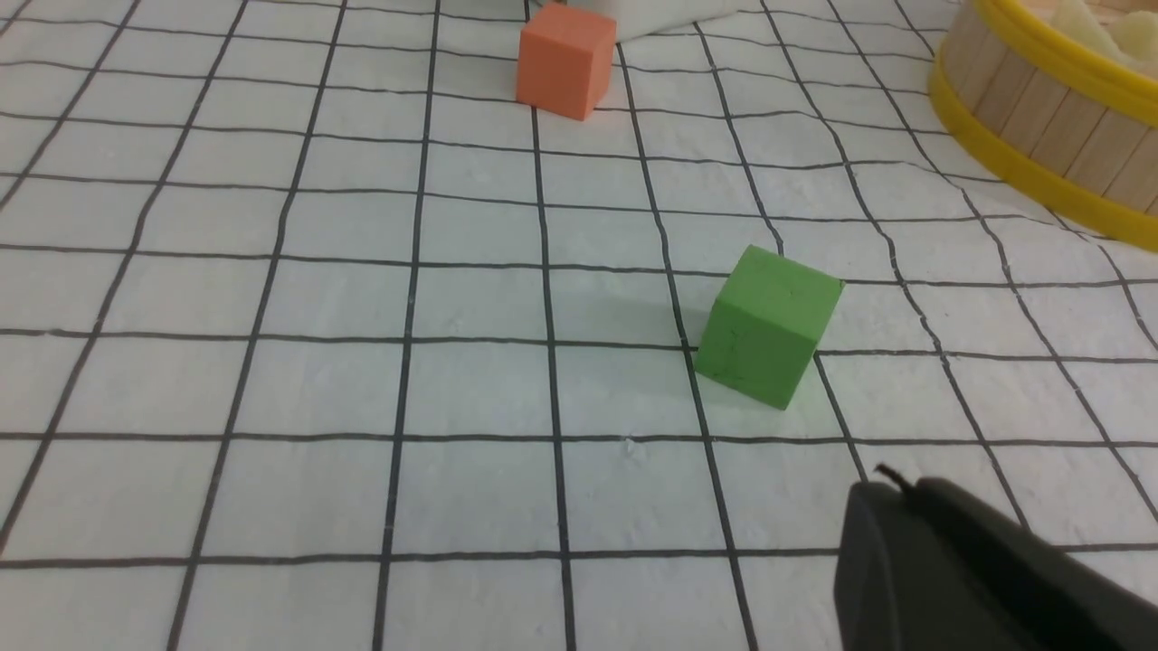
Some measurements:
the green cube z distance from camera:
26.2 centimeters
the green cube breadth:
3.4 centimeters
